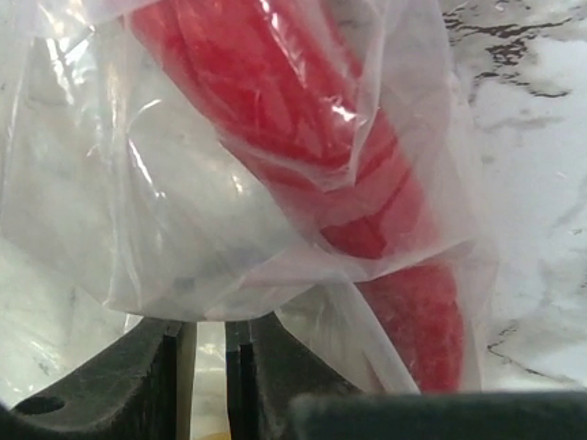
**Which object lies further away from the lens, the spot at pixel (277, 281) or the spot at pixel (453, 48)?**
The spot at pixel (277, 281).

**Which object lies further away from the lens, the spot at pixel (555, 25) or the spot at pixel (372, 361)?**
The spot at pixel (372, 361).

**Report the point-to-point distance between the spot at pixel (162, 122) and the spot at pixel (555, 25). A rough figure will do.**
8 cm.

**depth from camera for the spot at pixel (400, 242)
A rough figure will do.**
11 cm.

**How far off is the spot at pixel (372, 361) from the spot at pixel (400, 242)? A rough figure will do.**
3 cm.

